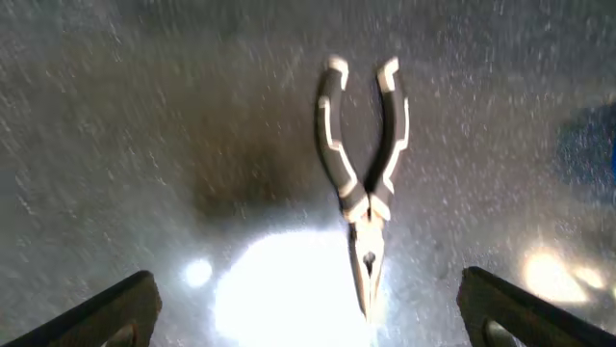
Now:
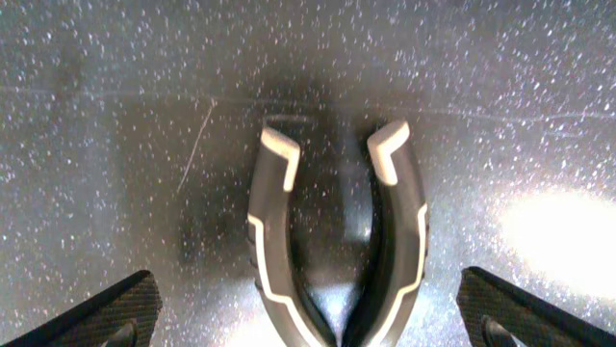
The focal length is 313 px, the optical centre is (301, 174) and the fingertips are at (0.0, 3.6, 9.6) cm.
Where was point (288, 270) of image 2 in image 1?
[340, 133]
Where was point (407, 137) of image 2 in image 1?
[398, 68]
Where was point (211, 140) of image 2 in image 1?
[298, 70]
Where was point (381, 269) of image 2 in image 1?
[386, 143]
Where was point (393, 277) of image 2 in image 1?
[393, 140]
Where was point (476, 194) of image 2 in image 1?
[433, 111]
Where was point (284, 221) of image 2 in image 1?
[339, 105]
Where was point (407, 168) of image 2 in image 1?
[398, 85]
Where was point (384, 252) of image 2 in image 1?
[387, 134]
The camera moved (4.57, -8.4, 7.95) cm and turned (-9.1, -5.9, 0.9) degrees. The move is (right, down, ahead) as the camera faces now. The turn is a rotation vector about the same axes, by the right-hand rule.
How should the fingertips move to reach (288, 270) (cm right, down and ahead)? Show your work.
In image 1: (340, 133)
Lens distortion: small
With the camera's turn undone = (340, 133) rotated by (9.1, 5.9, -0.9) degrees = (374, 79)
Disparity in y = 79 - 270 = -191 px
Pixels from centre = 79 - 174 = -95 px
Depth = (focal length × move down - pixels from centre × move ahead) / disparity = (313 × (-8.4) - (-95) × 7.95) / (-191) = (-2629.2 - (-755.25)) / (-191) = -1873.95 / (-191) = 9.8 cm
Right of the camera = (x - centre x) × depth / focal length = (288 - 301) × 9.8 / 313 = -0.4 cm
Down from the camera = (y - centre y) × depth / focal length = (270 - 174) × 9.8 / 313 = 3.0 cm
From the fingertips = (right, down, depth) - fingertips = (-0.4, 3.0, 9.8) - (0.0, 3.6, 9.6) = (-0.4, -0.6, 0.2) cm
Is that point where the fingertips would close? yes
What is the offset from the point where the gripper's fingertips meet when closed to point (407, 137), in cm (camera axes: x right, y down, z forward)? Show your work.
In image 1: (398, 68)
Lens distortion: small
With the camera's turn undone = (398, 68) rotated by (9.1, 5.9, -0.9) degrees = (441, 1)
Disparity in y = 1 - 137 = -136 px
Pixels from centre = 1 - 174 = -173 px
Depth = (focal length × move down - pixels from centre × move ahead) / disparity = (313 × (-8.4) - (-173) × 7.95) / (-136) = (-2629.2 - (-1375.35)) / (-136) = -1253.85 / (-136) = 9.2 cm
Right of the camera = (x - centre x) × depth / focal length = (407 - 301) × 9.2 / 313 = 3.1 cm
Down from the camera = (y - centre y) × depth / focal length = (137 - 174) × 9.2 / 313 = -1.1 cm
From the fingertips = (right, down, depth) - fingertips = (3.1, -1.1, 9.2) - (0.0, 3.6, 9.6) = (3.1, -4.7, -0.4) cm
Is that point where the fingertips would close? no
